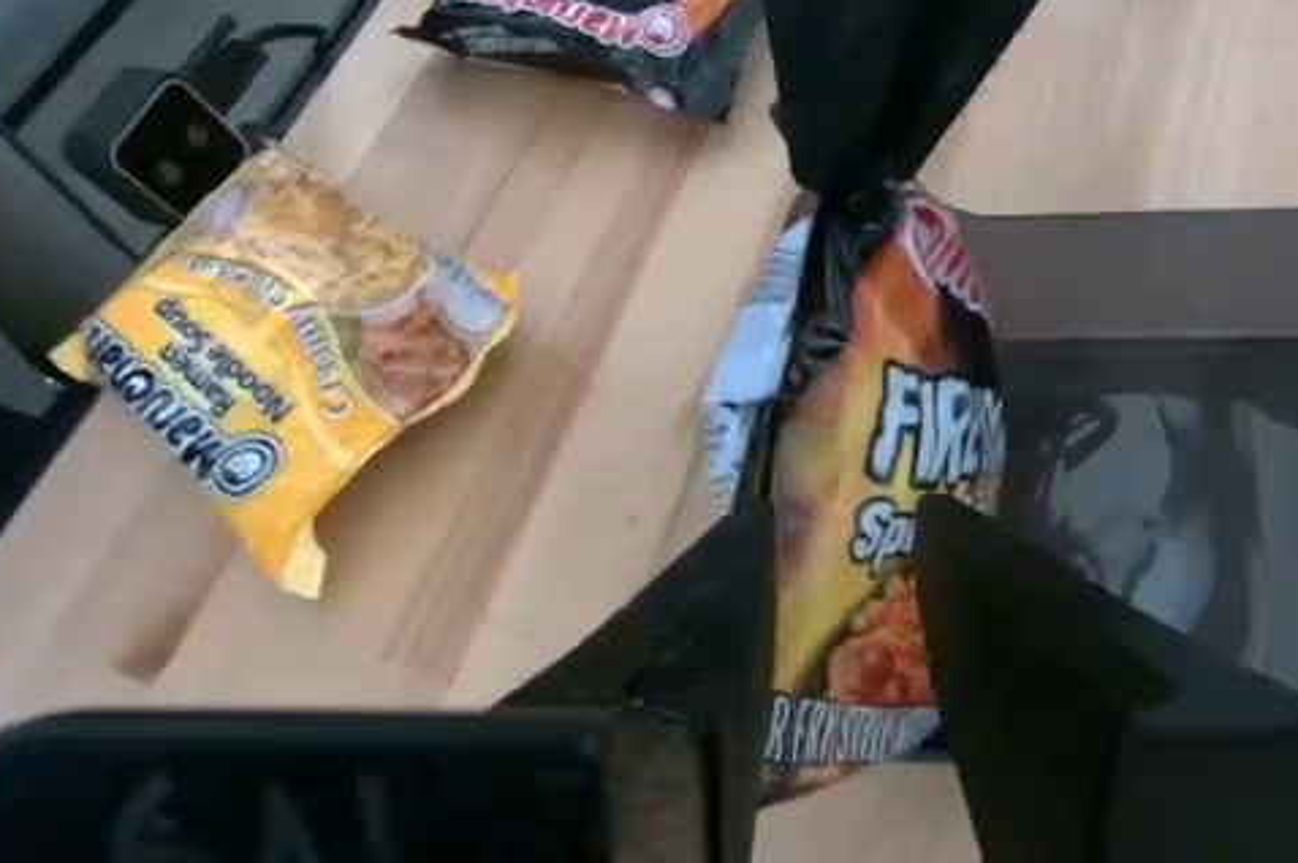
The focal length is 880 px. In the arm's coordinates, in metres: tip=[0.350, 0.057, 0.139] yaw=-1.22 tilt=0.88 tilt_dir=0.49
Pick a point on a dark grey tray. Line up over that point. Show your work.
Dark grey tray: pixel (1242, 430)
Going straight down, the gripper lands at: (853, 584)
Offset right in the image ≈ 0.108 m
Offset up in the image ≈ 0.074 m
Image right, in the arm's axes = (cos(yaw), sin(yaw)) = (cos(-1.22), sin(-1.22)) = (0.344, -0.939)
Image up, in the arm's axes = (-sin(yaw), cos(yaw)) = (0.939, 0.344)
Move = offset right × image right + offset up × image up = 0.108 × (0.344, -0.939) + 0.074 × (0.939, 0.344) = (0.107, -0.076) m
New position = tip + move = (0.350, 0.057) + (0.107, -0.076) = (0.457, -0.019) m
Distance to move = √(0.107² + (-0.076)²) = 0.131 m
Lined up to begin with (within 0.02 m)? 0.131 ≥ 0.02, so no
